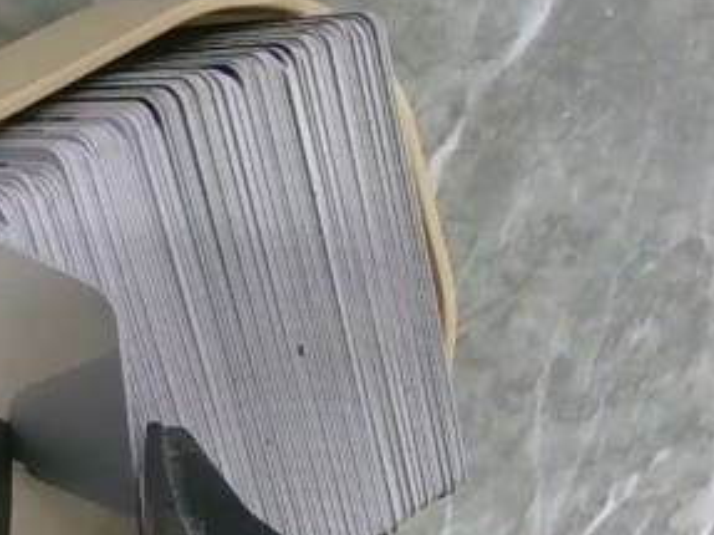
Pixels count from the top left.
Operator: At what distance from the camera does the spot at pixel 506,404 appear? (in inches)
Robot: ~12 in
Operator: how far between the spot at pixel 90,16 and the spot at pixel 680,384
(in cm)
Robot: ~23 cm
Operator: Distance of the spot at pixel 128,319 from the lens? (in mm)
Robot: ~145 mm
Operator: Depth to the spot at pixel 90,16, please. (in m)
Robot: ~0.18 m
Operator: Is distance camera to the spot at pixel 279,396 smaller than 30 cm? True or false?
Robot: true
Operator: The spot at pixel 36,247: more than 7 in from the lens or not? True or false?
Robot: false
